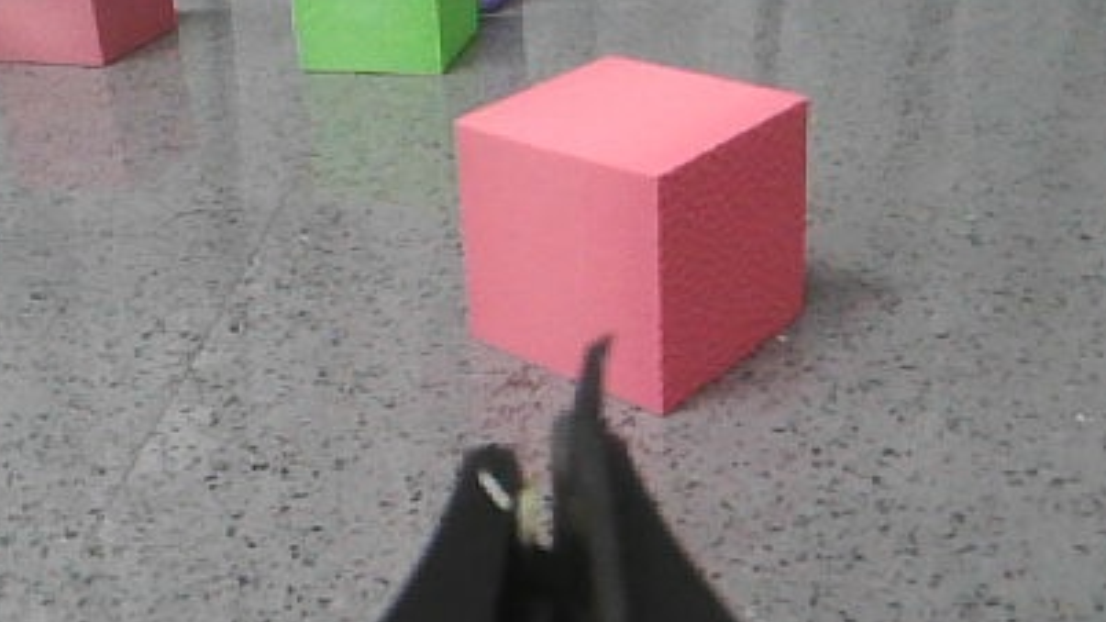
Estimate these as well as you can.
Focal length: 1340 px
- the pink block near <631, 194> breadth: 8.2 cm
